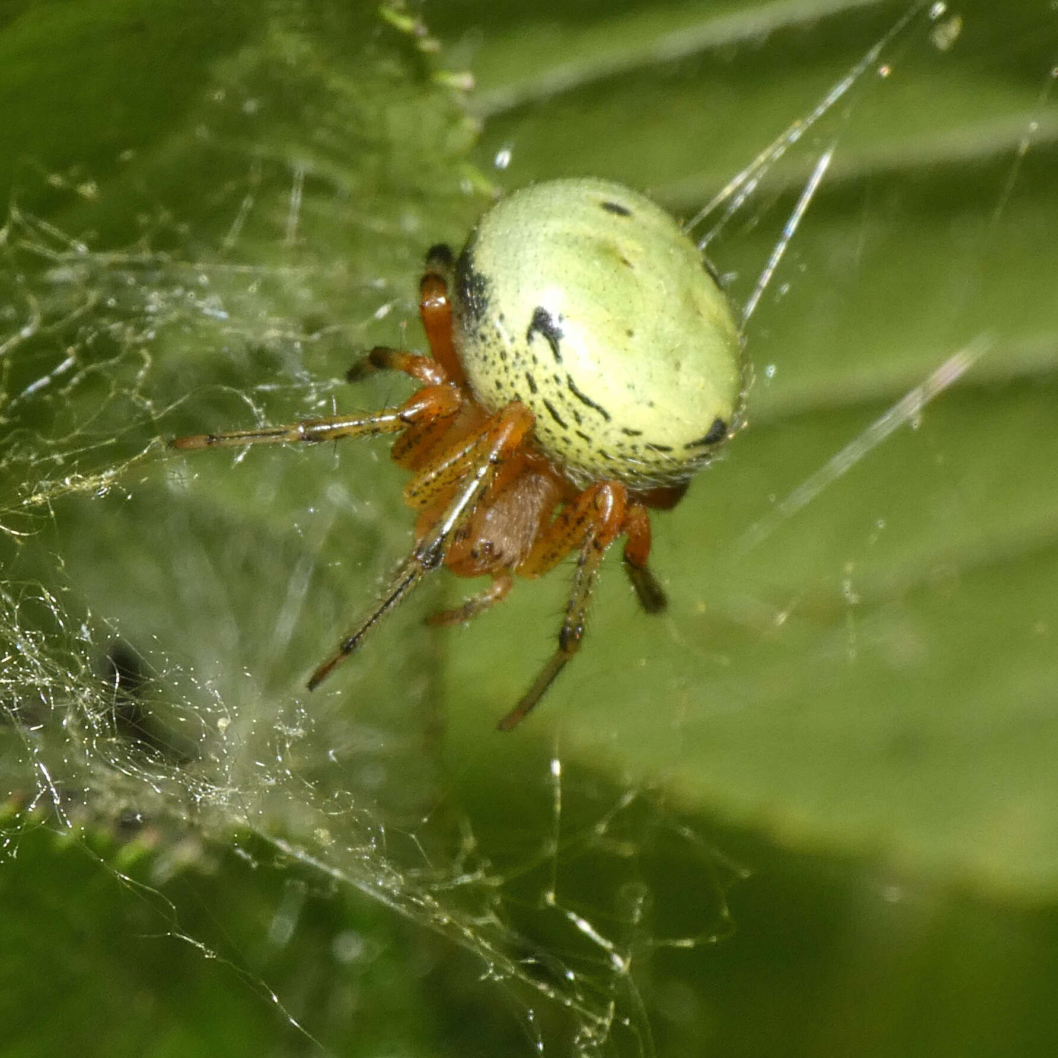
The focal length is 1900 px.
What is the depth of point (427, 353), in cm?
4.0
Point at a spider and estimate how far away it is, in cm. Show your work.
Position in the image: (545, 402)
Endpoints: (312, 688), (657, 207)
Apparent span = √((657 - 312)² + (688 - 207)²) = 592 px
Real span ≈ 1.2 cm
Depth = focal length × real span / apparent span = 1900 × 1.2 / 592 = 3.9 cm
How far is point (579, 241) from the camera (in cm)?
3.5
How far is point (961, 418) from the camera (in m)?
0.044
